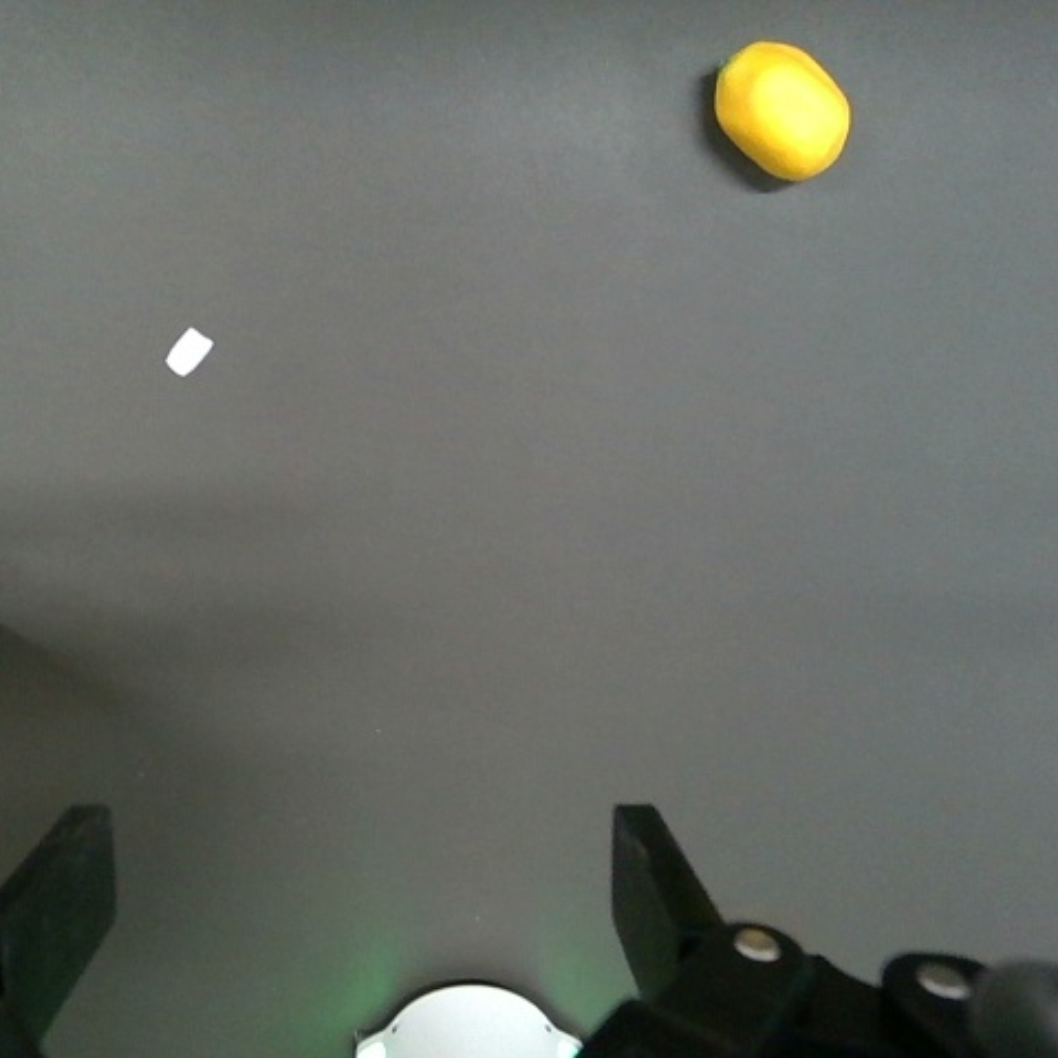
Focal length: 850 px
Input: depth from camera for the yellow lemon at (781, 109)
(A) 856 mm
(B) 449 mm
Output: B
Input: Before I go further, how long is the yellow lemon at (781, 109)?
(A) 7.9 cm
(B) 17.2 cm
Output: A
